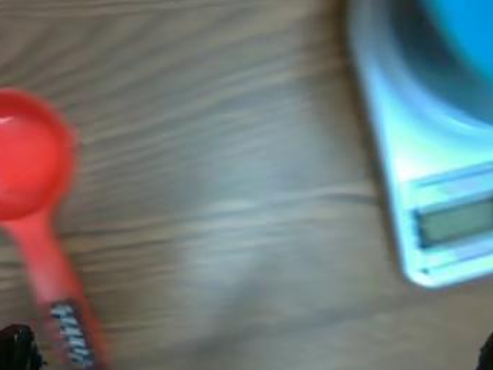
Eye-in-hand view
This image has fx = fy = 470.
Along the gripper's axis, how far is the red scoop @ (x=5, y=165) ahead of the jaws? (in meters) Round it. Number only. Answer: 0.15
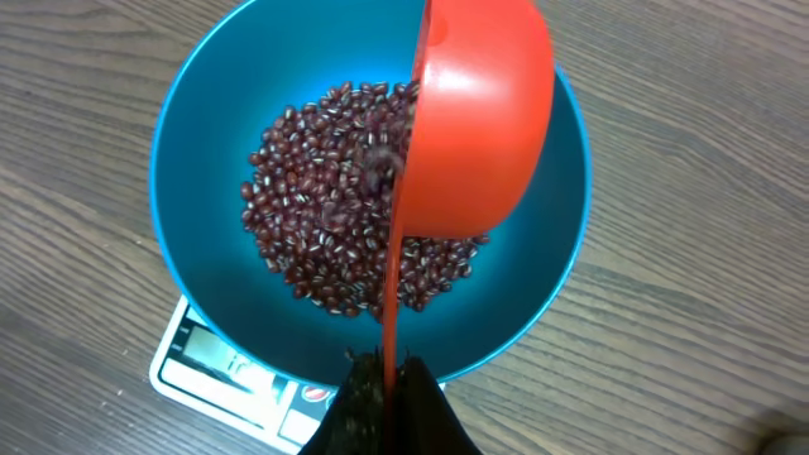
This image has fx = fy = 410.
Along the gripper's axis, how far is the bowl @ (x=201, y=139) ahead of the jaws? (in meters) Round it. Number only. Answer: 0.10
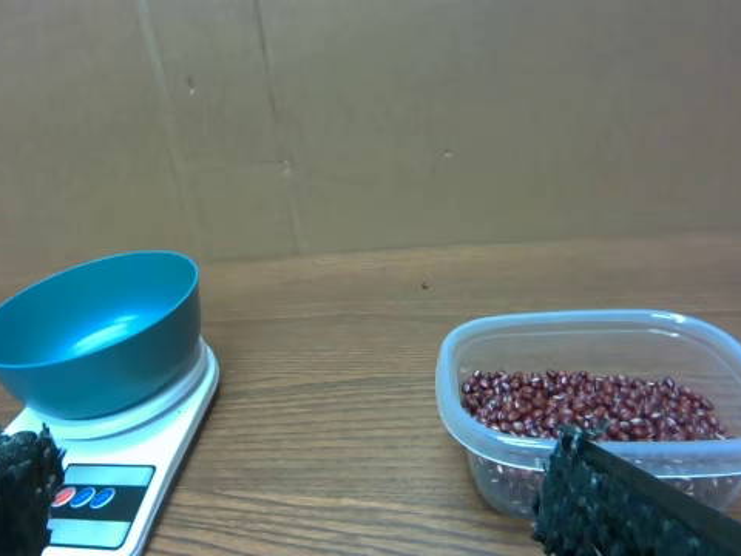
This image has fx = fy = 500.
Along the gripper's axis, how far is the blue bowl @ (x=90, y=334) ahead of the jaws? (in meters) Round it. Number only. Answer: 0.31
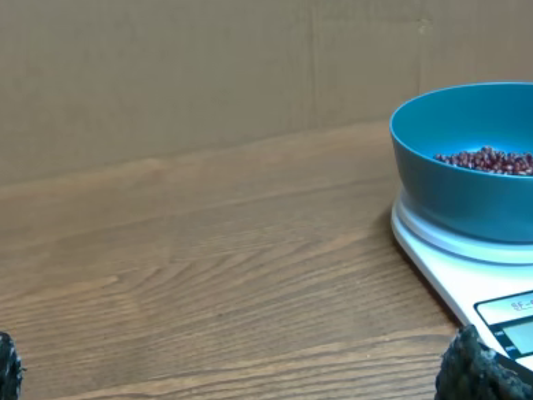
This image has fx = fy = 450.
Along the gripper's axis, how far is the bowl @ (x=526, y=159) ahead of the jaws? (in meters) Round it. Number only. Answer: 0.27
